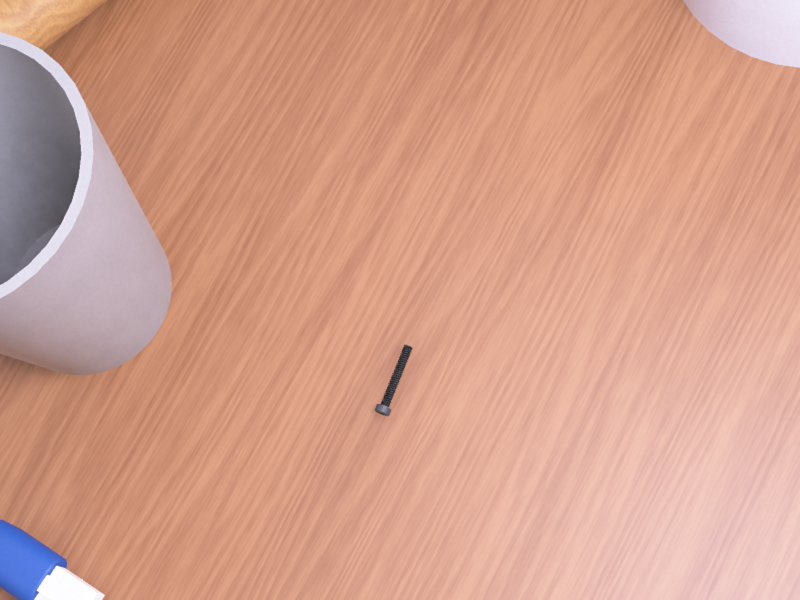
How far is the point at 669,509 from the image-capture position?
1.237 ft

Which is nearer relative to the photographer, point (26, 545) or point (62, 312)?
point (62, 312)

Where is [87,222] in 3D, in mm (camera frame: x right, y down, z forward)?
(-75, -19, 327)

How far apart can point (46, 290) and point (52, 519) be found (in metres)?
0.10

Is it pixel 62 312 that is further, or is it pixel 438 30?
pixel 438 30

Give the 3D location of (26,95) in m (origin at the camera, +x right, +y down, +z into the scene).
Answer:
(-0.099, -0.054, 0.360)

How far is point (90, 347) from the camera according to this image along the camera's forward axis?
0.38 meters

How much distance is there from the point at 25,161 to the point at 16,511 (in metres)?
0.10

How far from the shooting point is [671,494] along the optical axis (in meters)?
0.38

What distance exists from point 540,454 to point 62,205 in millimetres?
164

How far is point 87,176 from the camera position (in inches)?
12.68

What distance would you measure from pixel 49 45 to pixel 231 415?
0.14m

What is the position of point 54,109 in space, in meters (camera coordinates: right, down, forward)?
(-0.092, -0.051, 0.360)

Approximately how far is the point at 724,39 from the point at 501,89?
70mm

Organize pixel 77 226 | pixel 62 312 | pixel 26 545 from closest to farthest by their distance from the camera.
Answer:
pixel 77 226 < pixel 62 312 < pixel 26 545

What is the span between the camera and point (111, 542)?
39.7 cm

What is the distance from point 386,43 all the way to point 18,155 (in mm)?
121

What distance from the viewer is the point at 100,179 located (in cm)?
33.1

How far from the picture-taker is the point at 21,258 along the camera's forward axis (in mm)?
424

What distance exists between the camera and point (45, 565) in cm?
38.6

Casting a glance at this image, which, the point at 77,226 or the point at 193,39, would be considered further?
the point at 193,39

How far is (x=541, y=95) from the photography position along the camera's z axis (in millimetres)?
420

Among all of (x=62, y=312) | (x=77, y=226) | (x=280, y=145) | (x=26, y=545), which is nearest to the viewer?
(x=77, y=226)
